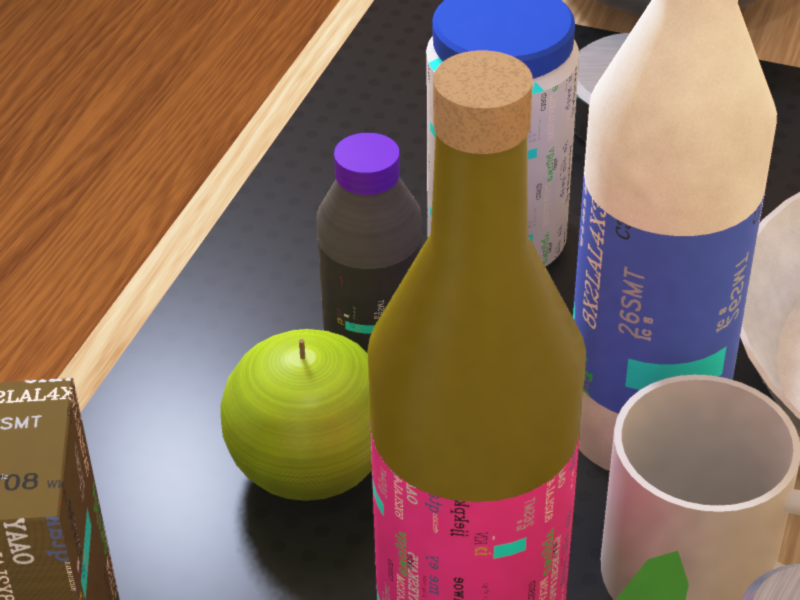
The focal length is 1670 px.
**depth check: the point at <563, 292> beyond the bottle seen at <476, 370>? True or false?**
true

**Let me know the depth of the point at <220, 463>. I need it in centimetres. Tell me briefly.**
Close to 79.4 centimetres.

**The point at <2, 59> is it farther from camera than the point at <486, 579>? True or false?**
true

**Compare the depth of the point at <569, 48> and the point at <486, 506>. Which is farther? Tell me briefly.**
The point at <569, 48>, it's more distant.

**Camera-to-point at <45, 109> range? I need it in centimetres. Tell me briefly.**
Roughly 213.9 centimetres from the viewpoint.

**how far between the bottle seen at <476, 370> and the point at <486, 579>
I need it in centimetres. Tell me briefly.**
Approximately 10.0 centimetres.

